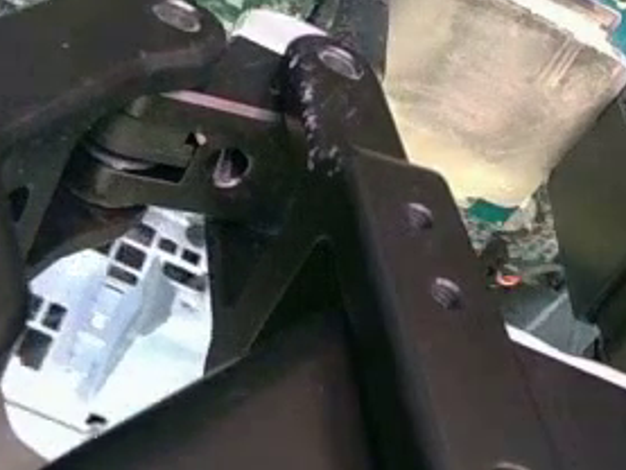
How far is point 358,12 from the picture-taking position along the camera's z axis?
4.99 inches

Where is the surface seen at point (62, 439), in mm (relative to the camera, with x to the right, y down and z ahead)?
(-79, 64, 309)

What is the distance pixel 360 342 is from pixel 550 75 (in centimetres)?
8.0

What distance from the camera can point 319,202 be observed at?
0.304 feet

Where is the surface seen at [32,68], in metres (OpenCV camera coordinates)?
(-0.026, -0.016, 0.087)

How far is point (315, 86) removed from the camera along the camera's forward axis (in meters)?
0.105

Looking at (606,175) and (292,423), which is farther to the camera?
(606,175)

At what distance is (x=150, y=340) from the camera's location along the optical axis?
27.4 centimetres

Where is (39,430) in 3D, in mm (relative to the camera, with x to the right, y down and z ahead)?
(-86, 61, 308)

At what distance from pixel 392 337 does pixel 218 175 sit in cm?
4.3

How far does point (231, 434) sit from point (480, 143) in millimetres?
97

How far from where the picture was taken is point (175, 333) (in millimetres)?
271

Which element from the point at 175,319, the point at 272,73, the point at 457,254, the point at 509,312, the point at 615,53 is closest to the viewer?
the point at 457,254

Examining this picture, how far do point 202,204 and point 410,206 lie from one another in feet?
0.099

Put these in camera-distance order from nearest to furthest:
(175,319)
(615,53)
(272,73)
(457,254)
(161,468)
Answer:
(161,468), (457,254), (272,73), (615,53), (175,319)

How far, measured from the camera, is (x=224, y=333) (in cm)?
10.5

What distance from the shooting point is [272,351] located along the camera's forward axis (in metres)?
0.077

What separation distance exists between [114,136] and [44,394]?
21.7cm

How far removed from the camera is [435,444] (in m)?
0.065

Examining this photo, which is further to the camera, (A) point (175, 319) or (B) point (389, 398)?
(A) point (175, 319)

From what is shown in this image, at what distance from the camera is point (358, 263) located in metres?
0.081

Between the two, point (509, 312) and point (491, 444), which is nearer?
point (491, 444)

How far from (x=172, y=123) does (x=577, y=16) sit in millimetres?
70
